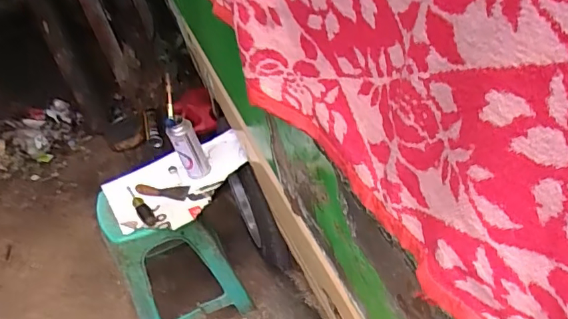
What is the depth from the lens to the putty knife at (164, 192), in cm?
136.7
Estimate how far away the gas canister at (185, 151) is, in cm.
134.1
